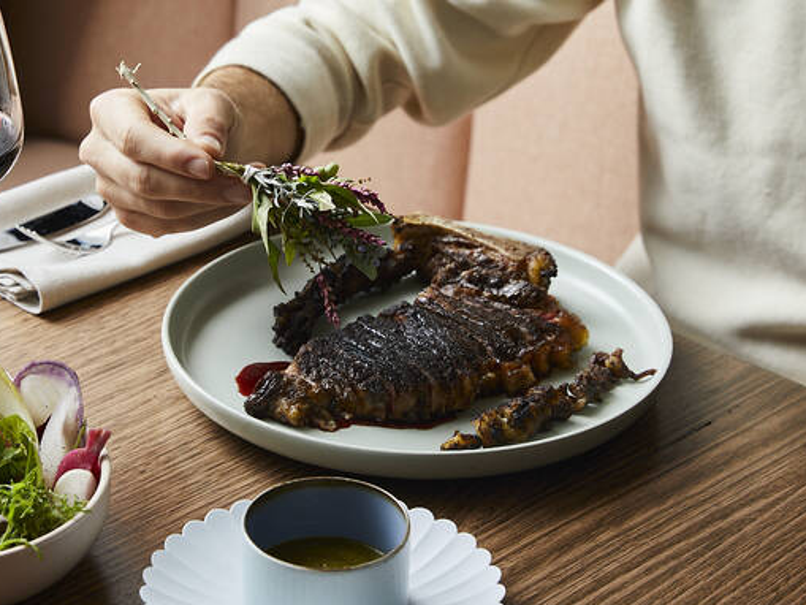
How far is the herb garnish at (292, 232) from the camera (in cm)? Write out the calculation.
Opposite edges: (218, 163), (336, 321)
True size ≈ 19.3 cm
Size in the image = √((336 − 218)² + (321 − 163)²) = 197 px
Focal length ≈ 1110 px
Distance from the camera = focal length × true size ÷ size in the image = 1110 × 19.3 ÷ 197 = 108.7 cm
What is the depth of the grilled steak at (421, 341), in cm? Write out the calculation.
Opposite edges: (245, 410), (557, 300)
True size ≈ 34.6 cm
Size in the image = √((557 − 245)² + (410 − 300)²) = 331 px
Distance from the camera = focal length × true size ÷ size in the image = 1110 × 34.6 ÷ 331 = 116.0 cm
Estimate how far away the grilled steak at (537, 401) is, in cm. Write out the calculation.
Opposite edges: (442, 450), (622, 356)
True size ≈ 19.2 cm
Size in the image = √((622 − 442)² + (450 − 356)²) = 203 px
Distance from the camera = focal length × true size ÷ size in the image = 1110 × 19.2 ÷ 203 = 105.0 cm
